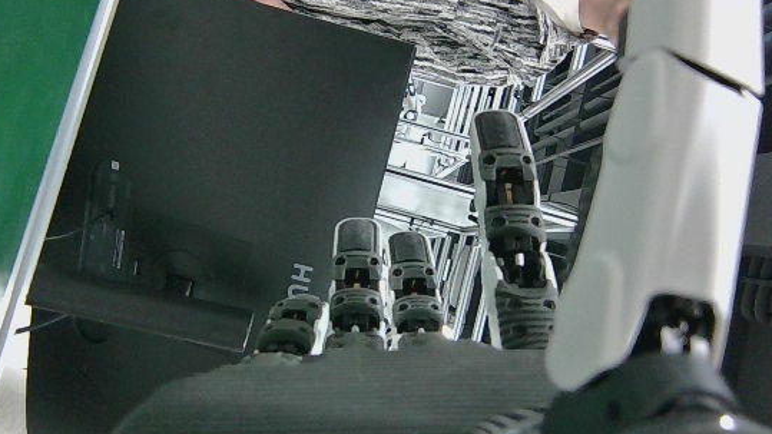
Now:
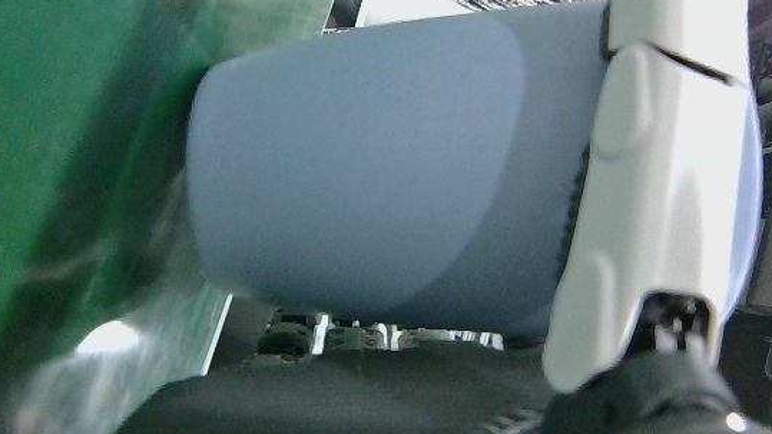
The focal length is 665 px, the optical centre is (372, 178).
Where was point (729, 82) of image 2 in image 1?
moved
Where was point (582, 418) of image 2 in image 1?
on the gripper
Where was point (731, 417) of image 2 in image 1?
on the gripper
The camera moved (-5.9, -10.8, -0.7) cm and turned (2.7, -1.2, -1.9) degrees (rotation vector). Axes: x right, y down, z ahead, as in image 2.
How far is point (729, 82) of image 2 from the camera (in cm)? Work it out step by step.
Same point in image 1: it moved, so can't triangulate
Depth by eye ≈ 9.3 cm
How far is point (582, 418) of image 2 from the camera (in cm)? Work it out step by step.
Same point in image 1: it moves with the camera, so can't triangulate
Depth by eye ≈ 8.8 cm
